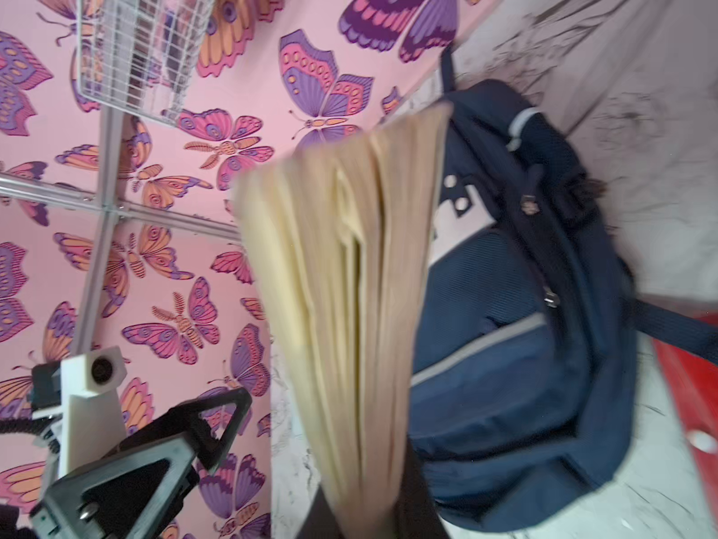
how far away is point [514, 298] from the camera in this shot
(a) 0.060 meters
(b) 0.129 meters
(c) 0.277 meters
(c) 0.277 meters
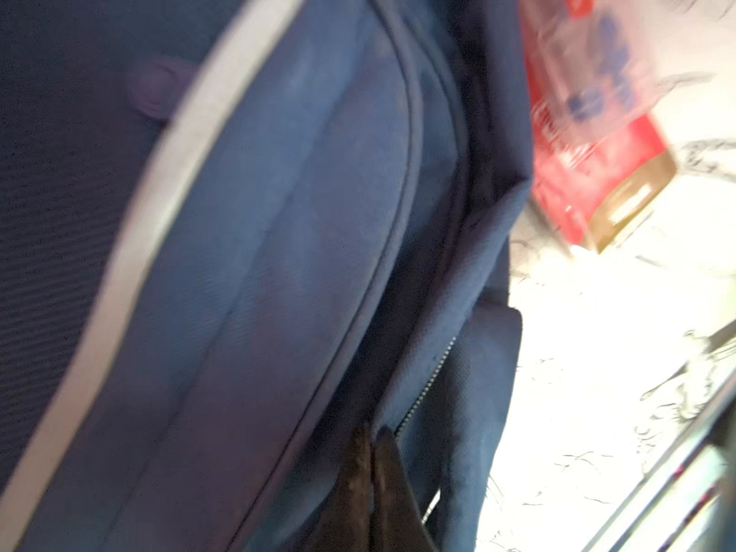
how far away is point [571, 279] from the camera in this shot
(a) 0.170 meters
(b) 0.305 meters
(a) 0.170 meters
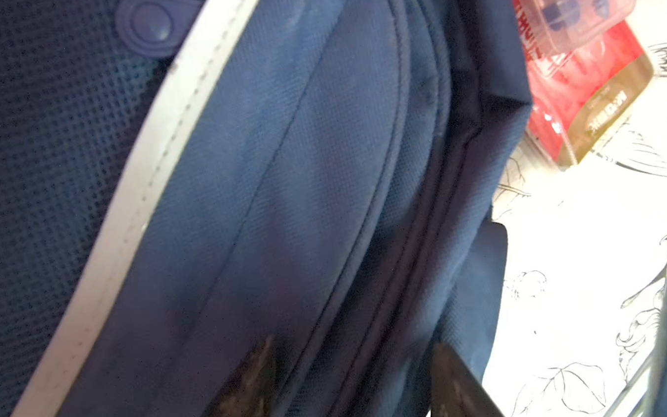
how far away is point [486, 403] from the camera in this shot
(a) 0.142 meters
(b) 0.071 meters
(b) 0.071 meters
